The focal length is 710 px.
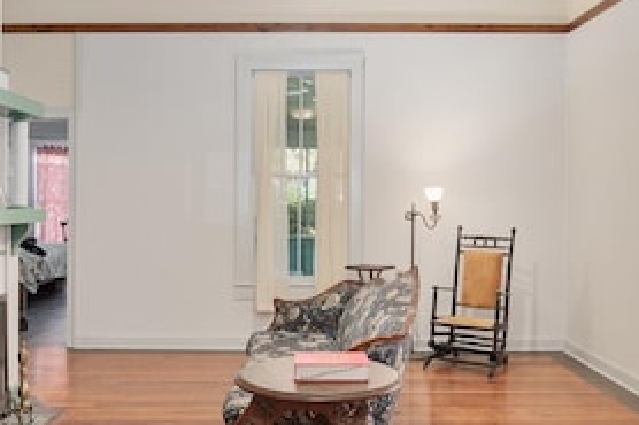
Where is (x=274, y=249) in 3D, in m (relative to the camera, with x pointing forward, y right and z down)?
(6.42, -0.41, 0.33)

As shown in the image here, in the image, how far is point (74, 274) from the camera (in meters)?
6.32

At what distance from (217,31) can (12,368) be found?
337 centimetres

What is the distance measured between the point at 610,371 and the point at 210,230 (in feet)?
11.4

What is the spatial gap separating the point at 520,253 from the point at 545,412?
6.84 ft

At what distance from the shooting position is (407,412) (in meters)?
4.68

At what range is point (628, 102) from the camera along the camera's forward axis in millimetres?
5264

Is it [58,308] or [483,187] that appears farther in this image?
[58,308]

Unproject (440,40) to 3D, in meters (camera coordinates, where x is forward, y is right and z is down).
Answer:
(6.43, 1.08, -1.56)

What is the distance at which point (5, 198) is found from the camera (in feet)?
14.2

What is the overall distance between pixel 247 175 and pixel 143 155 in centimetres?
95

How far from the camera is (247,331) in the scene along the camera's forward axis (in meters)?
6.45

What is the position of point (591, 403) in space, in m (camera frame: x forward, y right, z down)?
(4.92, 1.84, 1.29)

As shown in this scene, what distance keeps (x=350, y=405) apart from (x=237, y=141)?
403 centimetres

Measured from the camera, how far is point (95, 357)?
19.9 ft

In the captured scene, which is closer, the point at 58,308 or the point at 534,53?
the point at 534,53

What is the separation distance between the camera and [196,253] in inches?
252

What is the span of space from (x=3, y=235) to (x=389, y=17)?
3814 millimetres

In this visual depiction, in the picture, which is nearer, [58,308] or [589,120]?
[589,120]

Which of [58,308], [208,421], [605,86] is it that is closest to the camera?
[208,421]

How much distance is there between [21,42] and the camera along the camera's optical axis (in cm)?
630

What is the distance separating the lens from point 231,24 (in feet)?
20.7

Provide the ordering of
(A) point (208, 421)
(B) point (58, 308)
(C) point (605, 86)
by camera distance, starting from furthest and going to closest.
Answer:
(B) point (58, 308) → (C) point (605, 86) → (A) point (208, 421)
